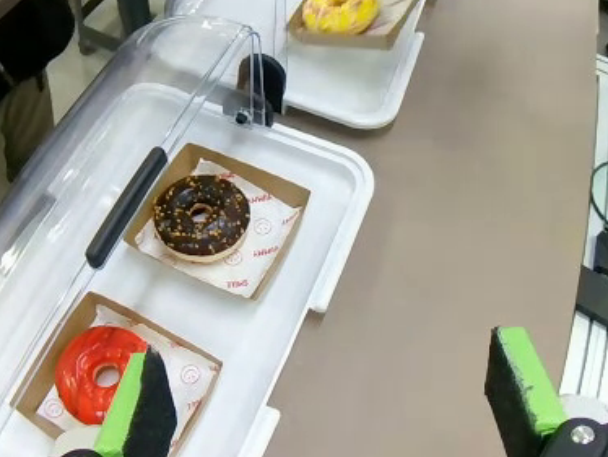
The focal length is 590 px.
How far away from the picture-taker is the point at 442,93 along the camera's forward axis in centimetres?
70.2

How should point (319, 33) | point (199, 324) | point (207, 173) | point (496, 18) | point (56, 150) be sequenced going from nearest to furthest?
point (56, 150)
point (199, 324)
point (207, 173)
point (319, 33)
point (496, 18)

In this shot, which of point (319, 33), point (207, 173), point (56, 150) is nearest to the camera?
point (56, 150)

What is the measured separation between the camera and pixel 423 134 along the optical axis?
0.669 m

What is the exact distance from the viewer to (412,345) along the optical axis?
0.549m

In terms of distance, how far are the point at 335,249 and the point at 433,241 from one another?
0.371ft

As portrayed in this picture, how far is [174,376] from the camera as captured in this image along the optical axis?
1.618 ft

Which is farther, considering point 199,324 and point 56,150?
point 199,324

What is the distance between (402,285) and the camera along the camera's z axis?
1.894 ft

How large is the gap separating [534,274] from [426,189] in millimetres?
150

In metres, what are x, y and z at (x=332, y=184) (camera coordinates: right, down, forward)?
(0.030, -0.045, 0.612)

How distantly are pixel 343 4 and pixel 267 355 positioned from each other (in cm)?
41.1

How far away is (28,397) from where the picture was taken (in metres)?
0.461

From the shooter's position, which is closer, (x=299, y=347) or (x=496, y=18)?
(x=299, y=347)

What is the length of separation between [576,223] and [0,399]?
24.62 inches

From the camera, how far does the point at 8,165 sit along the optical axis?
1031 mm

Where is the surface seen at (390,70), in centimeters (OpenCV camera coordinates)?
(10.8, -19.2, 70.0)

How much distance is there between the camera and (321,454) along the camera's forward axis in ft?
1.621

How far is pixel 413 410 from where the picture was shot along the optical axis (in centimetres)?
51.9

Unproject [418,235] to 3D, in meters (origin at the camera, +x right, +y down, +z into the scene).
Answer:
(0.119, 0.008, 0.606)

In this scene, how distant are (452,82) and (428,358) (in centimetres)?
35.8

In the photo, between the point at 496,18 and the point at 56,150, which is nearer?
the point at 56,150

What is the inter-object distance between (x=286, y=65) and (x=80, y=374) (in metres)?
0.424
